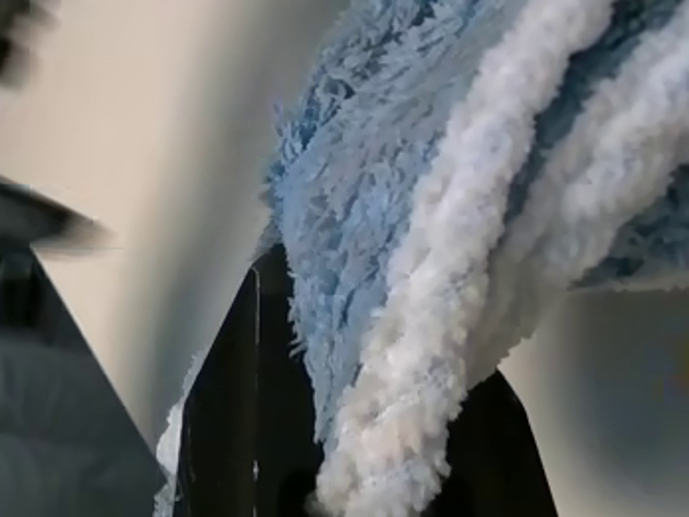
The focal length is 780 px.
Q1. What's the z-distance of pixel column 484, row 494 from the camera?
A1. Looks like 7.9 cm.

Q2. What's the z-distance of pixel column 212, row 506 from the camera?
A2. Looks like 7.6 cm.

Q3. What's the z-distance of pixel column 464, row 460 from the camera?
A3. Looks like 8.2 cm.

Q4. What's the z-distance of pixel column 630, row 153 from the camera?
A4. Looks like 7.4 cm.

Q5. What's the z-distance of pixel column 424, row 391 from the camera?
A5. Looks like 7.1 cm.

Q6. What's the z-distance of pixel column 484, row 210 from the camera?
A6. Looks like 7.3 cm.

